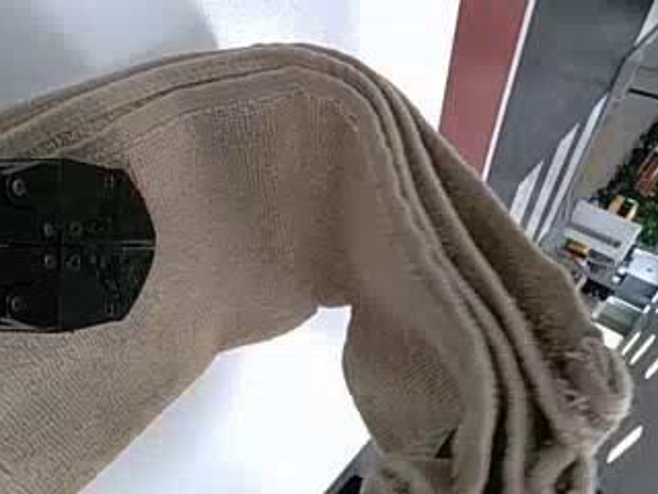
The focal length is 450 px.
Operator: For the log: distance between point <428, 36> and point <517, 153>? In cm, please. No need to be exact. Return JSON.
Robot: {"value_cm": 381}
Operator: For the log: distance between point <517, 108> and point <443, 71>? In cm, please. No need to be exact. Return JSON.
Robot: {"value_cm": 323}
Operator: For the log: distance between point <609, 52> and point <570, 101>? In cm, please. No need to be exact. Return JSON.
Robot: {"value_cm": 86}
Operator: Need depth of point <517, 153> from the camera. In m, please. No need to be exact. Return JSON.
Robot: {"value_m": 3.79}
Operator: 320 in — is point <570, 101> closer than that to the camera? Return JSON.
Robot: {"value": true}
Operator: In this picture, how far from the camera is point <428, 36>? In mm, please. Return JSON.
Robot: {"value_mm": 337}
